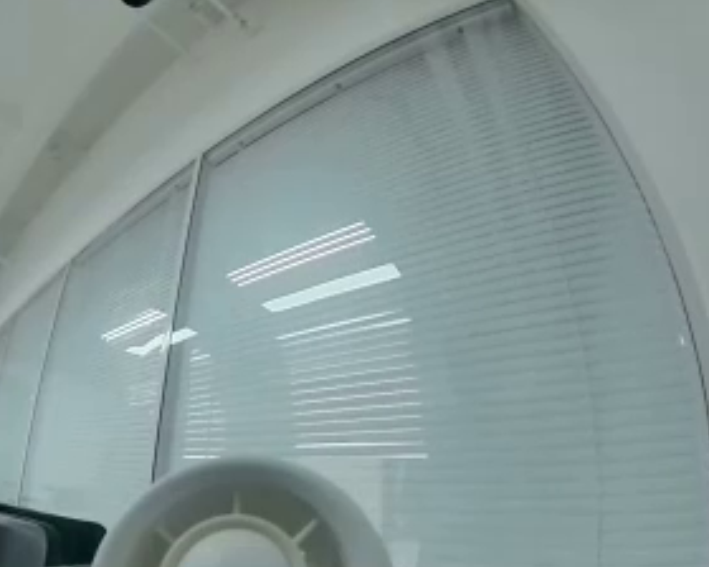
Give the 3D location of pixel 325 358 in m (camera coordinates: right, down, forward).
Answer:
(-0.053, 0.143, 0.737)

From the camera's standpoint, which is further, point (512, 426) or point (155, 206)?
point (155, 206)

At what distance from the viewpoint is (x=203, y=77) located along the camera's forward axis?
5.544 feet

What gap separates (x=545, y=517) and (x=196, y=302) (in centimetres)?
93.5

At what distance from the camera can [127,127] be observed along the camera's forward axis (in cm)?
203.7

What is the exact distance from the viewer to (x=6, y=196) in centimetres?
233.6

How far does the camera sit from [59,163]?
2.404 metres

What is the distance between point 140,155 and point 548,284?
1.814 metres

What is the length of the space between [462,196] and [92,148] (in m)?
2.740

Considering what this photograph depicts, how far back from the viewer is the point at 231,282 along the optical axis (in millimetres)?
971

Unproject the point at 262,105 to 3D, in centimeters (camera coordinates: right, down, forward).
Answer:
(-27.7, -60.5, 125.7)

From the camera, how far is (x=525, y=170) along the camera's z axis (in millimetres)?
733

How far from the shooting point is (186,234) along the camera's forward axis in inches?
45.35

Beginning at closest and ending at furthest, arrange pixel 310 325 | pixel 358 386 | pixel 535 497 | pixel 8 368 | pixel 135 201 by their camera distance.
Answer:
pixel 535 497, pixel 358 386, pixel 310 325, pixel 135 201, pixel 8 368

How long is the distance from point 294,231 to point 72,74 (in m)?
2.097

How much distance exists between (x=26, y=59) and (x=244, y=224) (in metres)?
2.141

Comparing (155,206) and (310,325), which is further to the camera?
(155,206)

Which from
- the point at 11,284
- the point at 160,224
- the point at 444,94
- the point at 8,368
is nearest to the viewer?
the point at 444,94

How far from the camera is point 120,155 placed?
74.10 inches

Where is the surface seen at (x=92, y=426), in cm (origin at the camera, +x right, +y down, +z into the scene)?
(-83.8, 43.8, 97.5)

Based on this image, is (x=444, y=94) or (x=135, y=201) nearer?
(x=444, y=94)

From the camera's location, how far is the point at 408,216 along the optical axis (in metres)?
0.807

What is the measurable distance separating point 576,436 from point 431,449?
0.211 meters
